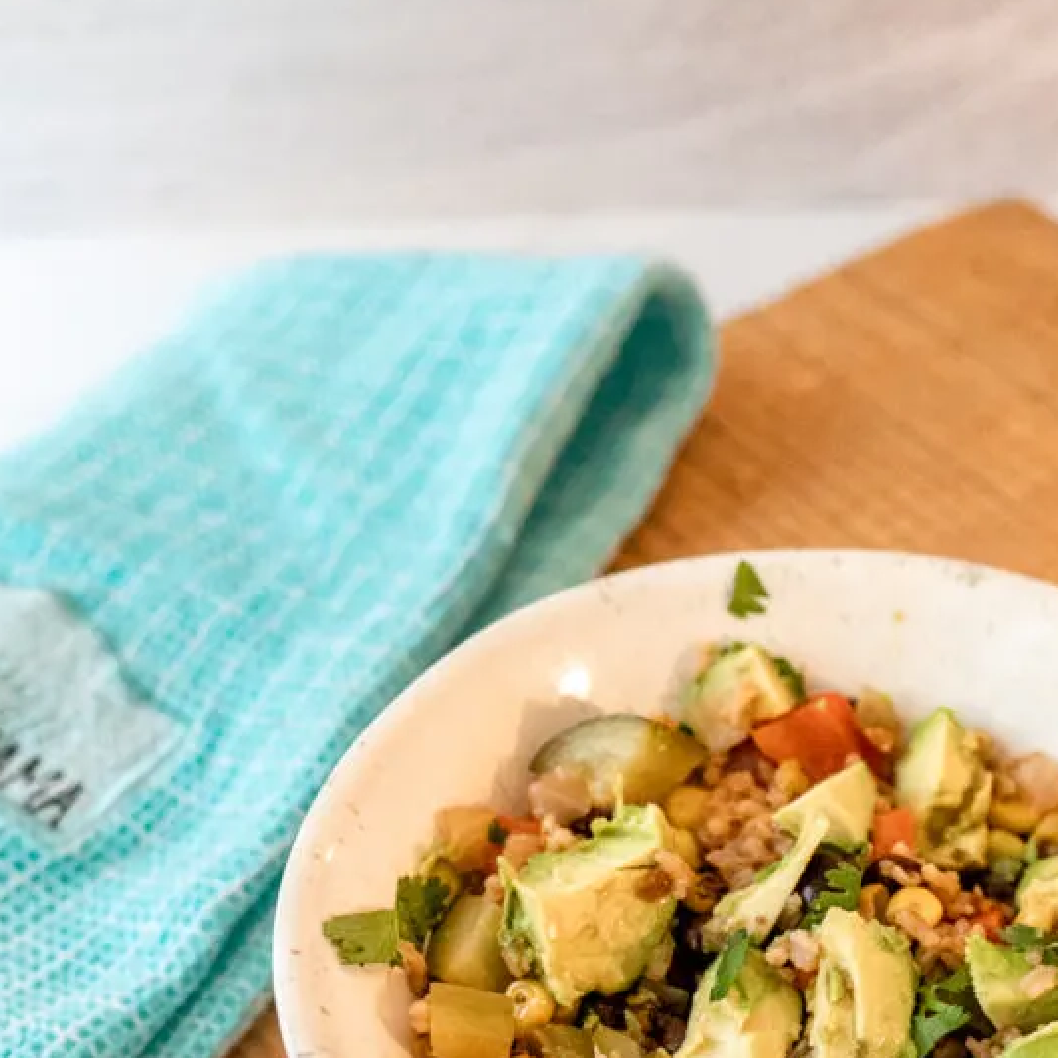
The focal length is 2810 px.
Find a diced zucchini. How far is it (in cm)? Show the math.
Pixel: (622, 759)
Edge pixels: (534, 755), (703, 761)
Size in pixels = sqrt((703 - 534)**2 + (761 - 755)**2) = 169 px
Real size ~ 2.6 cm
Depth = focal length * real size / size in pixels = 2810 * 2.6 / 169 = 43.2 cm
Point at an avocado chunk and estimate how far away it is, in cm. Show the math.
Pixel: (590, 908)
Edge pixels: (538, 973), (663, 814)
Size in pixels = sqrt((663 - 538)**2 + (973 - 814)**2) = 202 px
Real size ~ 2.8 cm
Depth = focal length * real size / size in pixels = 2810 * 2.8 / 202 = 39.0 cm
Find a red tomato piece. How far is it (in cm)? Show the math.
Pixel: (818, 737)
Edge pixels: (753, 733), (882, 755)
Size in pixels = sqrt((882 - 753)**2 + (755 - 733)**2) = 131 px
Real size ~ 2.0 cm
Depth = focal length * real size / size in pixels = 2810 * 2.0 / 131 = 42.9 cm
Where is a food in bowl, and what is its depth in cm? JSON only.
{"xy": [816, 1017], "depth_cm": 38.5}
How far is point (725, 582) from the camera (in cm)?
44.7
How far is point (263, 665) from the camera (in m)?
0.48
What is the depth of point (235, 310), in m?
0.55
